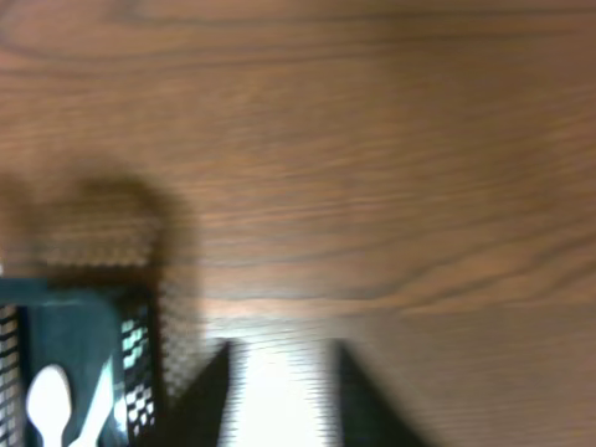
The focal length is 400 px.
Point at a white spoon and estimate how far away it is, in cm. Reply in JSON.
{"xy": [50, 409], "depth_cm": 31.8}
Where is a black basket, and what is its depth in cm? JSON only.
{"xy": [0, 328], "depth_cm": 29.6}
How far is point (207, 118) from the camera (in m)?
0.301
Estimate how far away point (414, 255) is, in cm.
29.5
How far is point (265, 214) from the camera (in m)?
0.303
